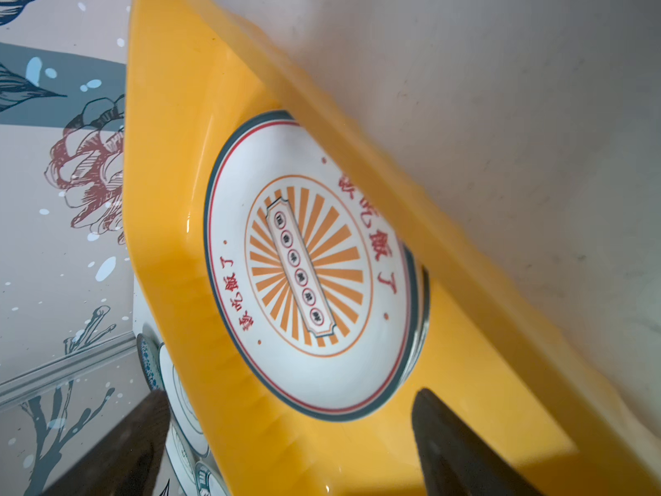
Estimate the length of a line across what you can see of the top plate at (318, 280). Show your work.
Physical size: about 17.6 cm
Edge pixels: (213, 169), (396, 388)
Size in pixels = sqrt((396 - 213)^2 + (388 - 169)^2) = 285 px
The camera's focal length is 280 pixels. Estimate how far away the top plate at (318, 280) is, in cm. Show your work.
Distance = focal length * physical size / size in pixels = 280 * 17.6 / 285 = 17.3 cm
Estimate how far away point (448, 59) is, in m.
0.120
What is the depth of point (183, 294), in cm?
29.1
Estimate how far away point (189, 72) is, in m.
0.211
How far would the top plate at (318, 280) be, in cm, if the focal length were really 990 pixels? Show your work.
Distance = focal length * physical size / size in pixels = 990 * 17.6 / 285 = 61.1 cm
